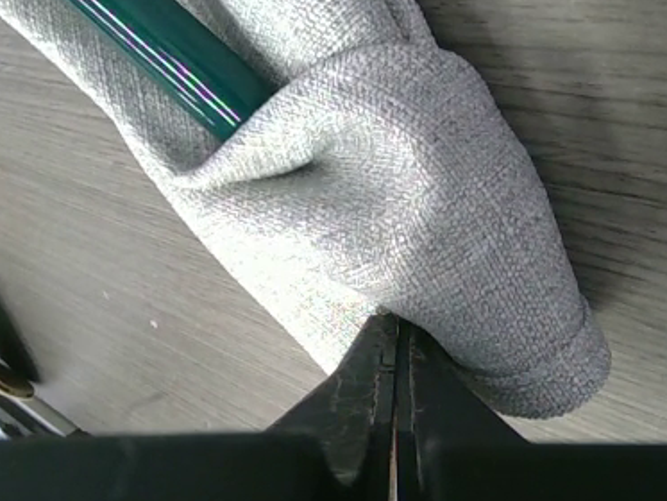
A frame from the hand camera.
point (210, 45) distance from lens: 12.9 centimeters
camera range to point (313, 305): 14.8 centimeters
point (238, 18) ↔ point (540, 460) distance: 10.6 centimeters
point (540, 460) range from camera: 3.3 centimeters
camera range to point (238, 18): 12.3 centimeters
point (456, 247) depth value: 10.8 centimeters
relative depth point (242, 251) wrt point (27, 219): -17.8 centimeters
